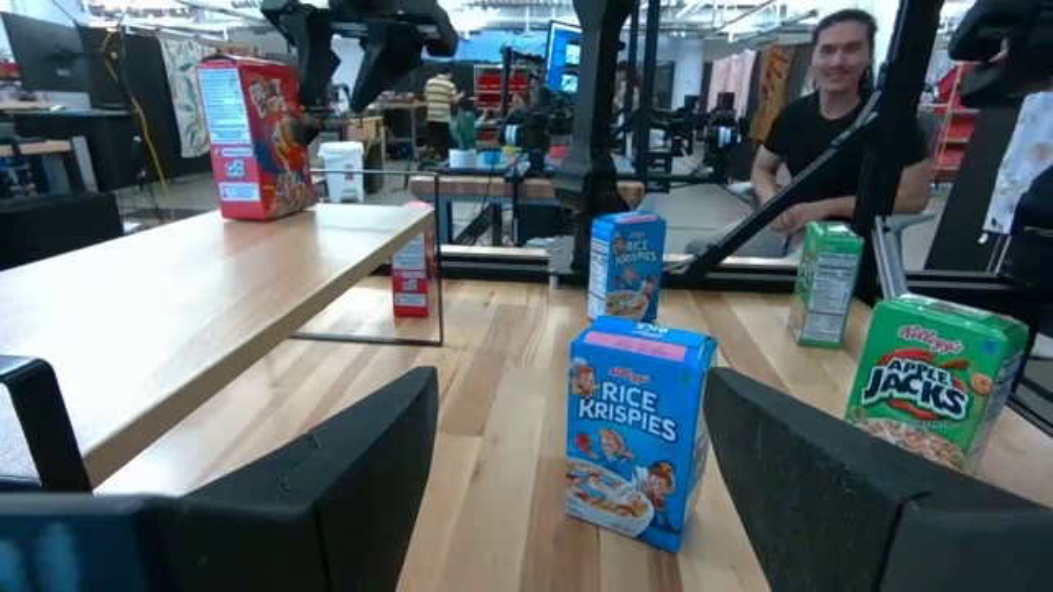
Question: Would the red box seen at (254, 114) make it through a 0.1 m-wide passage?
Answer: Yep

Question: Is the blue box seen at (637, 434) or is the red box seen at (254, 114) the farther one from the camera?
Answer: red box

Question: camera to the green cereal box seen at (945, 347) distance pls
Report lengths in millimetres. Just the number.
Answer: 330

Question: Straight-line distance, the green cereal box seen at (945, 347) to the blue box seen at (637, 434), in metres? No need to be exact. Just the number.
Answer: 0.21

